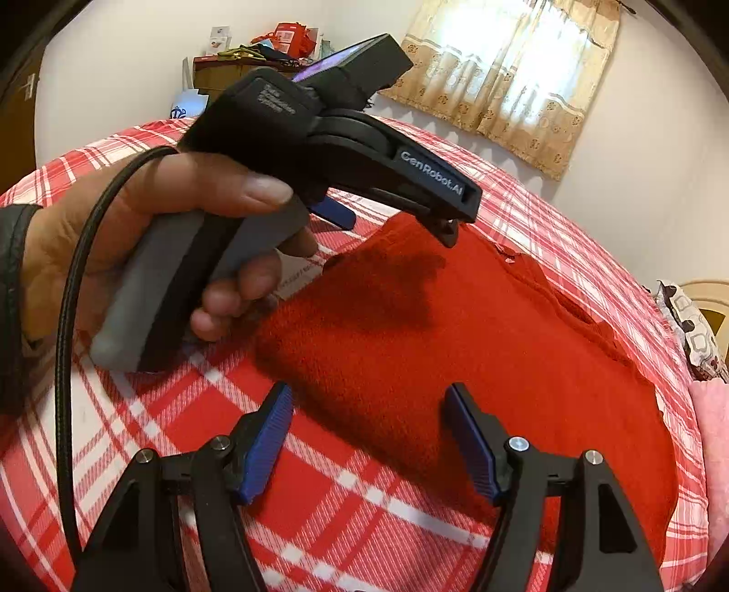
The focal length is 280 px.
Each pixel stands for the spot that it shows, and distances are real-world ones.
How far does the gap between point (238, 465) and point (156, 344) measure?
0.065 m

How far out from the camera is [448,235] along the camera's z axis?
153 mm

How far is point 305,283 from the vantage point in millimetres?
172

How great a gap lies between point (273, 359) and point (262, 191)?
0.074m

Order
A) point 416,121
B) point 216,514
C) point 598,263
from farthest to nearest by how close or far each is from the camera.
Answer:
point 416,121
point 598,263
point 216,514

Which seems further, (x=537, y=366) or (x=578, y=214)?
(x=578, y=214)

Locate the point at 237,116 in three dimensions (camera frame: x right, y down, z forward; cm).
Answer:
(-3.9, -5.9, 6.2)

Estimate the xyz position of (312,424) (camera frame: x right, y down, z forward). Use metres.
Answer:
(-0.023, 0.048, 0.114)

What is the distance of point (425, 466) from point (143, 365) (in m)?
0.126

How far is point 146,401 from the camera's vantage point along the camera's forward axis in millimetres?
92

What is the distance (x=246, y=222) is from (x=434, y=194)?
7.6 cm

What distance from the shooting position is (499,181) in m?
0.721

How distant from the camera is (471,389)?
0.420 ft

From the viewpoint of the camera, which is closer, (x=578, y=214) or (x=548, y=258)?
(x=548, y=258)

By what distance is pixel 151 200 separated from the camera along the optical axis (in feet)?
0.219

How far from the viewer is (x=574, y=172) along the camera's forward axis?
1.371 m

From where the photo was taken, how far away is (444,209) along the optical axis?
11.2cm

